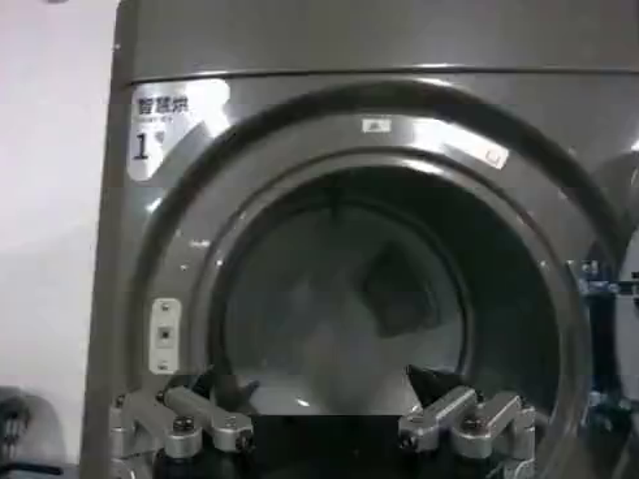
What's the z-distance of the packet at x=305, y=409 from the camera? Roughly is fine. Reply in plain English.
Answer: I don't see any packet in this image.
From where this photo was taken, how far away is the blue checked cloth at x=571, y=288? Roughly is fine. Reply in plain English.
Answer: There isn't a blue checked cloth in this view.
